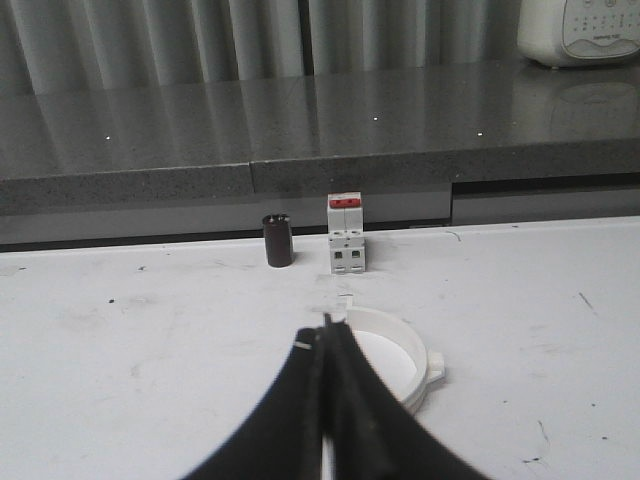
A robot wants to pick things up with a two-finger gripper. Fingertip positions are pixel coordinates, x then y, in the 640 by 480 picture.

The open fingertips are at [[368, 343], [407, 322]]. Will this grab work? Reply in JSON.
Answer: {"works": true}

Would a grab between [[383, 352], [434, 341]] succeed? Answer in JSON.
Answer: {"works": true}

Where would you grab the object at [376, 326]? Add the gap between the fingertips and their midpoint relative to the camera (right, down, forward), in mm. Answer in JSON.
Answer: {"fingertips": [[389, 349], [423, 339]], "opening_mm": 30, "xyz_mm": [71, 92, 391]}

